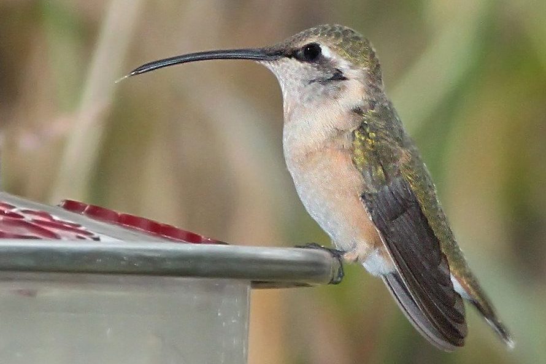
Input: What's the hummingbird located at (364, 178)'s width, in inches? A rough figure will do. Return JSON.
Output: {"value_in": 1}
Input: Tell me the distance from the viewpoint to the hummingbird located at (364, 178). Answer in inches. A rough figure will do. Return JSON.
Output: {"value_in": 9}
